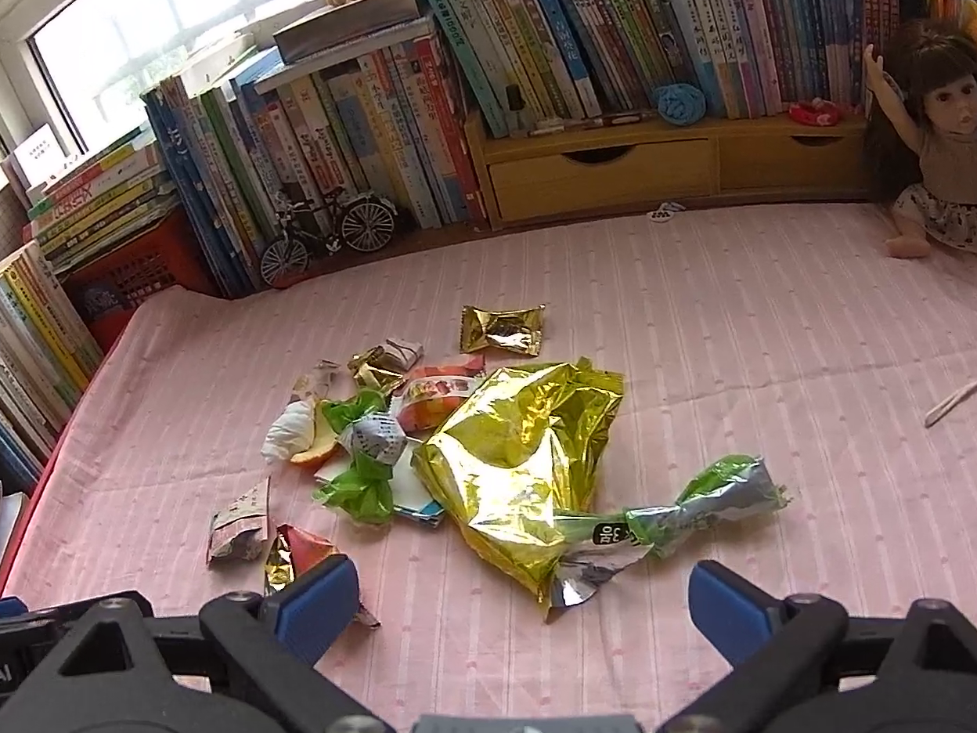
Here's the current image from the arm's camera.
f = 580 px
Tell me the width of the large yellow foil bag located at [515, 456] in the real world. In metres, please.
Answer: 0.110
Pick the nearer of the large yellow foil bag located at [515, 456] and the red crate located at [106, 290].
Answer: large yellow foil bag
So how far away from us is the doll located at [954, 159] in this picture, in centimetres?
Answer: 40.7
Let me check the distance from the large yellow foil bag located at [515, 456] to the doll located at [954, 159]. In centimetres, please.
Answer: 50.3
